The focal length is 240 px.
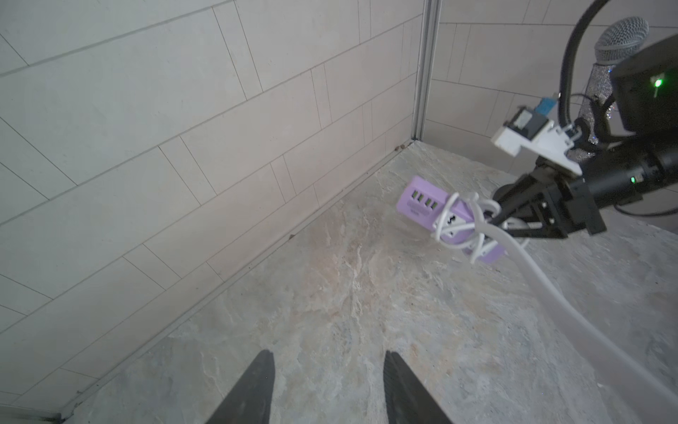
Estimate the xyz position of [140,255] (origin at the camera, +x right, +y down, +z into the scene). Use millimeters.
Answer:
(-368, 60, 463)

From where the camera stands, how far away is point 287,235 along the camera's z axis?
2.124ft

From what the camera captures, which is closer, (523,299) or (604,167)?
(604,167)

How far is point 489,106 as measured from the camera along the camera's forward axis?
67.0 cm

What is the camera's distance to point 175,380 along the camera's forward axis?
46.0 cm

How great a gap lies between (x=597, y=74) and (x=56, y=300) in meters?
0.955

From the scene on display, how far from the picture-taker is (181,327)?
0.527 m

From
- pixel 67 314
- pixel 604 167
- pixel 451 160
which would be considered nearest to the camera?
pixel 604 167

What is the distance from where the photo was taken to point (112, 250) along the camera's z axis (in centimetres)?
42.8

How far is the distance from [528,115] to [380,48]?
0.440m

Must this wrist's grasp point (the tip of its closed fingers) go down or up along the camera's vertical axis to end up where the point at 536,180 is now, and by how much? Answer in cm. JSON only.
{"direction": "up", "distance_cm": 10.0}

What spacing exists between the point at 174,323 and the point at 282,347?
0.879 ft

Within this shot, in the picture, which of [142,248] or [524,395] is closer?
[524,395]

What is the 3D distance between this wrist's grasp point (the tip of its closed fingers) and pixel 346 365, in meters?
0.388

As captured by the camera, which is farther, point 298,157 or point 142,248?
point 298,157

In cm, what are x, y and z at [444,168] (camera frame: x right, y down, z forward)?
(35.2, -15.3, 72.5)

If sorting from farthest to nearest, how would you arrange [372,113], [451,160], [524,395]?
1. [451,160]
2. [372,113]
3. [524,395]

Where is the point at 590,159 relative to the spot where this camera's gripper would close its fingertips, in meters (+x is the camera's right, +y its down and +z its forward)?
(0.296, -0.117, 0.174)

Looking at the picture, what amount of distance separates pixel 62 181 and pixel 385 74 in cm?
69.6

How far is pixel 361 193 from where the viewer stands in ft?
2.318

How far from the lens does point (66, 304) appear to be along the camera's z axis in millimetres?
411

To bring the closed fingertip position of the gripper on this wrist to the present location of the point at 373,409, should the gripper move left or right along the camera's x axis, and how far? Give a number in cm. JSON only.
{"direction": "right", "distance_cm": 7.2}

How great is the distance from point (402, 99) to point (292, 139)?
404mm

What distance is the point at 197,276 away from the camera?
1.825 ft

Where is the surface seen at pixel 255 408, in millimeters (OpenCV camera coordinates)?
(-22, 52, 71)

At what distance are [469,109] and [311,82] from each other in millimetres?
497

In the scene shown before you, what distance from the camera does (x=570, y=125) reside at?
266mm
